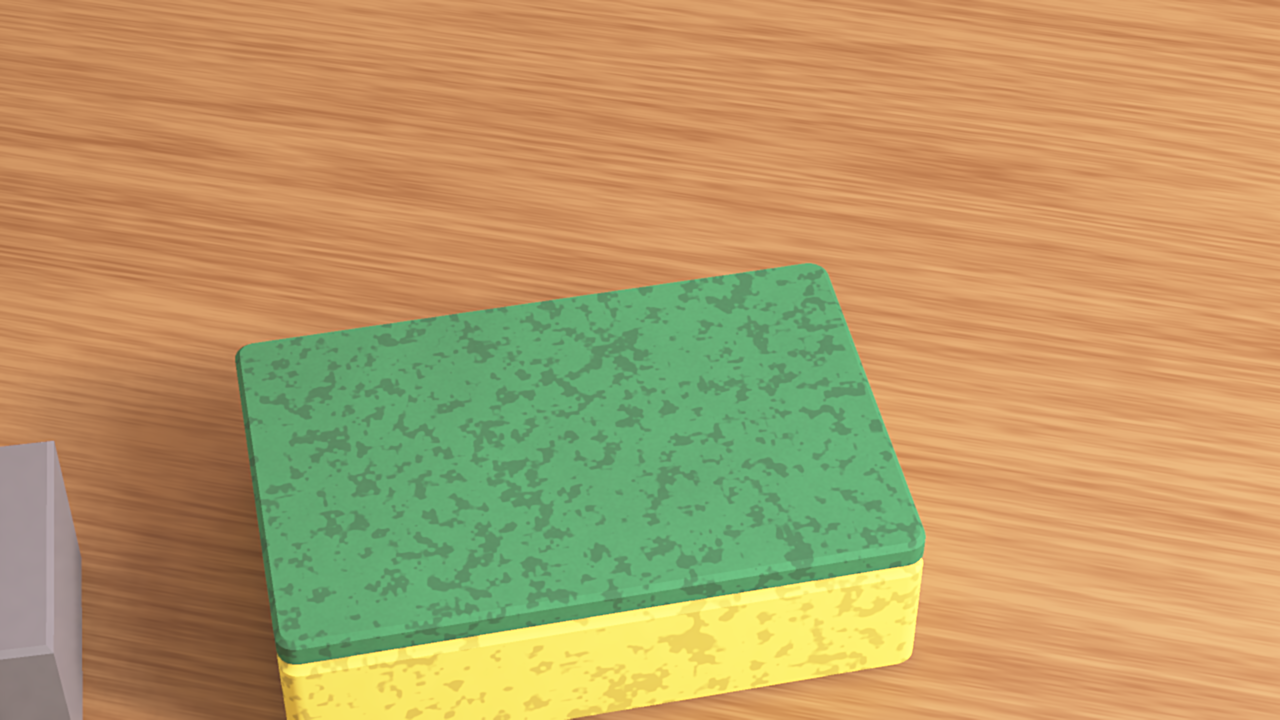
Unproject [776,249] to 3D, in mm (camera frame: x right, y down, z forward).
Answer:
(28, -23, 542)

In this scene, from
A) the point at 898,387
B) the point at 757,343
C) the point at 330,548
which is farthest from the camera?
the point at 898,387

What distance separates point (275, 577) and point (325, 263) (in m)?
0.117

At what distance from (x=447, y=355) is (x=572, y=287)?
6.6cm

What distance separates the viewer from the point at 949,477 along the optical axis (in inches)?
19.58

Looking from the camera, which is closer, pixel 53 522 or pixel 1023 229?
pixel 53 522

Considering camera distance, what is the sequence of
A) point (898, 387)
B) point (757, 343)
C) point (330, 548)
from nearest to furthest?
point (330, 548), point (757, 343), point (898, 387)

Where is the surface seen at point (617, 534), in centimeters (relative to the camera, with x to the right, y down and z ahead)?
(-0.4, 3.0, 44.3)

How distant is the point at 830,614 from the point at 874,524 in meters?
0.018

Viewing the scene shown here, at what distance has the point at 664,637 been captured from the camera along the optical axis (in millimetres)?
444

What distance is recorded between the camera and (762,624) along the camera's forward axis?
17.62 inches

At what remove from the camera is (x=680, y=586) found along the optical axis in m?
0.436

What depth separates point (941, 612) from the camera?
18.67 inches

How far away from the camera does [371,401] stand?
46.4cm

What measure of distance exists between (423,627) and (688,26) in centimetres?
20.8

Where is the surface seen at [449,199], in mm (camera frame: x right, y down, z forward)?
(-40, -34, 552)

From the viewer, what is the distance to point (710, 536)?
0.442 m

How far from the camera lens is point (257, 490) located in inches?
17.71

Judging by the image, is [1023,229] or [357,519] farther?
[1023,229]

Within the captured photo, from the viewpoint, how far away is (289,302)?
1.740ft

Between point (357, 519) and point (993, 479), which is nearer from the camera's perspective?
point (357, 519)

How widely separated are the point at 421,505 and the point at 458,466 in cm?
1.1

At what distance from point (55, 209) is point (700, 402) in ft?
0.537
